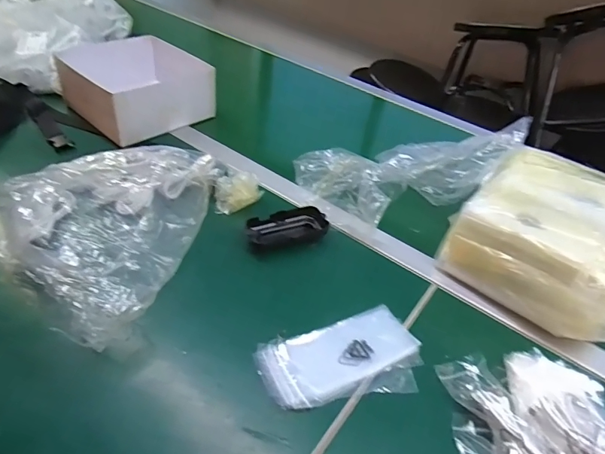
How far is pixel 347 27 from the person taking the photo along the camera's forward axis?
8.598 feet

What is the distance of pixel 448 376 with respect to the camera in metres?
0.441

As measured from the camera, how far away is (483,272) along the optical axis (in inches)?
20.50

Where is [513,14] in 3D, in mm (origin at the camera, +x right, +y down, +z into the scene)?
(1203, -1211, 2442)

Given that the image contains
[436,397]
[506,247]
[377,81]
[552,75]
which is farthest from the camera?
[377,81]

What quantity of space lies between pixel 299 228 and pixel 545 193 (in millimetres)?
305

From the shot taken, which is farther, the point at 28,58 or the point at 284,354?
the point at 28,58

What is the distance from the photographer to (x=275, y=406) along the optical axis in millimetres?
412

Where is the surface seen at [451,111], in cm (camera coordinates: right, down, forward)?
(55.6, -43.4, 159.8)

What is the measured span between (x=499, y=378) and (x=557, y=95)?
1535mm

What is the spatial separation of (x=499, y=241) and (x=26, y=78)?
0.852 meters

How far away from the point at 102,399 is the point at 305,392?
19.3 centimetres

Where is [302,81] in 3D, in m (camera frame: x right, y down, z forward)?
(0.000, -0.840, 2.438)

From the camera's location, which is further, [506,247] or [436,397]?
[506,247]

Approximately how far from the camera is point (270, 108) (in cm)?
253.4

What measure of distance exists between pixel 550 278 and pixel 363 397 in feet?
0.803

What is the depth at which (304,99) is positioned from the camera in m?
2.503

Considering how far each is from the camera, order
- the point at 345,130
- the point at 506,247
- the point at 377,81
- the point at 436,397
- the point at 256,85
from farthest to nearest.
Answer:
the point at 345,130
the point at 256,85
the point at 377,81
the point at 506,247
the point at 436,397

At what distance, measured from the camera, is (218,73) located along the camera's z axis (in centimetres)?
202.1

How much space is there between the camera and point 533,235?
1.554 feet

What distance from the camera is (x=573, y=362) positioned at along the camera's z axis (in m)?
0.472

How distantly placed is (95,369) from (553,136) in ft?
5.277

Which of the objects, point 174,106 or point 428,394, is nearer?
point 428,394
